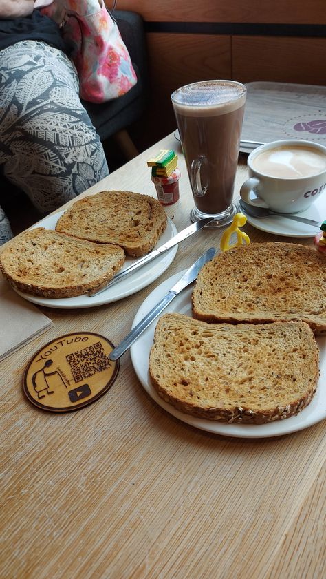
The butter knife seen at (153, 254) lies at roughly sixty-eight centimetres from the camera.
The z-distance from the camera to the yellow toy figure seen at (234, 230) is sixty-five centimetres.
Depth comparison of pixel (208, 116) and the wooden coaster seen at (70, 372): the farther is pixel (208, 116).
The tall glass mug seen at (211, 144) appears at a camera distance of sixty-nine centimetres.
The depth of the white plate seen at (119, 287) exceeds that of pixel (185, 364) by eleven centimetres.
